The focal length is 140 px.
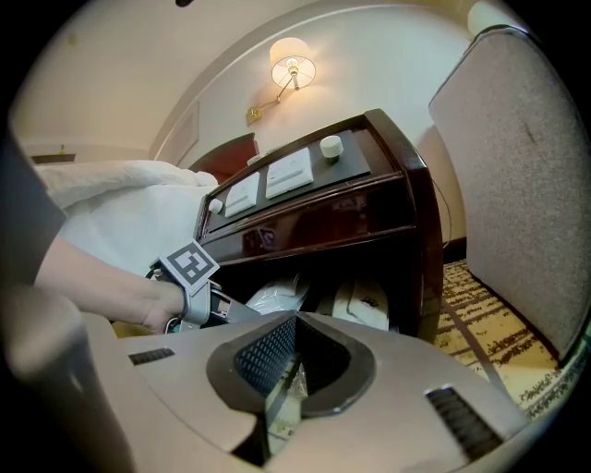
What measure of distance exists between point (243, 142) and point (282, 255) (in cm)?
96.5

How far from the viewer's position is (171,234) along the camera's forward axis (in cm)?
31.0

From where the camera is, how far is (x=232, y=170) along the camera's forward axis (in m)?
0.871

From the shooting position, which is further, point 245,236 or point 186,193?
point 186,193

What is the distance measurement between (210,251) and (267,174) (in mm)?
235

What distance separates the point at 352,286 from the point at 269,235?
0.222 m

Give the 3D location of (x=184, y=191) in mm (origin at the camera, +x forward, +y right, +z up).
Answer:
(362, -353, 157)

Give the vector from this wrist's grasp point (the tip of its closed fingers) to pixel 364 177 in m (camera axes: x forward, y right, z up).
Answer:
(0.060, 0.100, 0.138)

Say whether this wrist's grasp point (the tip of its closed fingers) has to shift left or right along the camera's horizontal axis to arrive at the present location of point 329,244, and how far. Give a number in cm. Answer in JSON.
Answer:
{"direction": "right", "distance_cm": 5.5}

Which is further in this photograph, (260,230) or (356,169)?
(260,230)

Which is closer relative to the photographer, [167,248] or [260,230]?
[260,230]

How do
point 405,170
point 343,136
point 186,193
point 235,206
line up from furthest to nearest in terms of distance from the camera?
point 186,193, point 235,206, point 343,136, point 405,170

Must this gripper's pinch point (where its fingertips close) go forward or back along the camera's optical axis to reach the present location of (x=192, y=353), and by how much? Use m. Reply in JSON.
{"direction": "back", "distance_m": 0.065}

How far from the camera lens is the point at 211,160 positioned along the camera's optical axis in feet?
3.114

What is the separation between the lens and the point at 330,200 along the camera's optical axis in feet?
0.598

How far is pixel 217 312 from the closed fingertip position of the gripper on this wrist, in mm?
155

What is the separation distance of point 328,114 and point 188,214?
2.683 feet

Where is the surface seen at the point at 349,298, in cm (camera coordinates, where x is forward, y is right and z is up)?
(26.1, 11.1, -11.8)

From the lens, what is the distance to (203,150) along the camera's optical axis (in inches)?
39.29

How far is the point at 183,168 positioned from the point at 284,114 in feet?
4.144

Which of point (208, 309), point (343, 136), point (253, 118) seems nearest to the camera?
point (208, 309)

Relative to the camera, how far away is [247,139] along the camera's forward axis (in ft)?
2.600

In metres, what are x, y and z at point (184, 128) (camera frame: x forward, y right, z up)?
(1.118, -1.315, 1.332)

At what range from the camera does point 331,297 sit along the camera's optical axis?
38.4 cm

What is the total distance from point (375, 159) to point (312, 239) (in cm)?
14.9

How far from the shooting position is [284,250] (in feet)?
0.740

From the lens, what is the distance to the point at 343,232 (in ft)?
0.599
